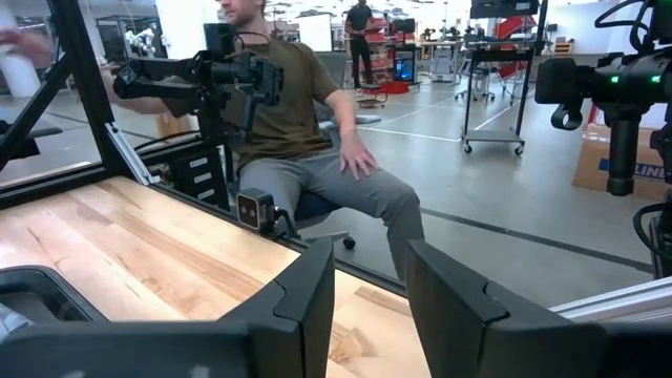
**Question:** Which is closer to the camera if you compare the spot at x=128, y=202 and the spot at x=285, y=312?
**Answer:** The spot at x=285, y=312.

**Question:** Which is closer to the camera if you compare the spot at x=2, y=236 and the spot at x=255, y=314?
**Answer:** The spot at x=255, y=314.

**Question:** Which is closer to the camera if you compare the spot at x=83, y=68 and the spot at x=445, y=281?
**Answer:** The spot at x=445, y=281.

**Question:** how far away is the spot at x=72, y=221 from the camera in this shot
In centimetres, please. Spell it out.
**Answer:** Fifty-two centimetres.

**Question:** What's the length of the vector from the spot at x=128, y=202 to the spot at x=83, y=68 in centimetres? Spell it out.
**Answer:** Twenty-seven centimetres.

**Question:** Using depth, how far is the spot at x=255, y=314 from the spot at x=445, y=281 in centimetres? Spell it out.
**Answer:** Four centimetres.

